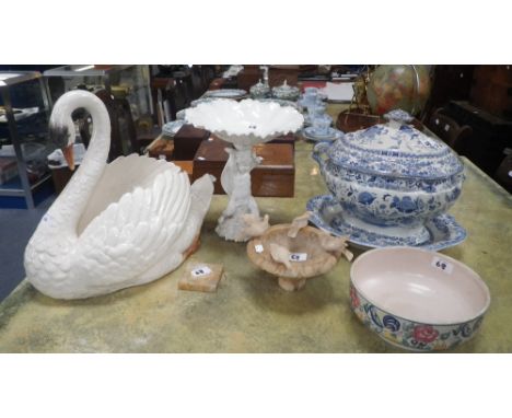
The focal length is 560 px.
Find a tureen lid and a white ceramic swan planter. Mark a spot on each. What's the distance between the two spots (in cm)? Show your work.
Tureen lid: pixel (395, 151), depth ≈ 112.1 cm
White ceramic swan planter: pixel (113, 216), depth ≈ 101.0 cm
Offset in the image plane ≈ 55.1 cm
Depth offset = 112.1 - 101.0 = 11.1 cm
Straight-line distance = √(offset in the image plane² + depth offset²) = √(55.1² + 11.1²) = 56.2 cm
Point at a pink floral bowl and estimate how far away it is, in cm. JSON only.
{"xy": [417, 298], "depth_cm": 103.9}
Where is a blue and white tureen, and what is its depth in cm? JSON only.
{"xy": [391, 177], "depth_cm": 110.1}
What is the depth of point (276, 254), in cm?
101.4
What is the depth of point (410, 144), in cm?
113.4
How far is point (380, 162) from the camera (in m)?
1.116
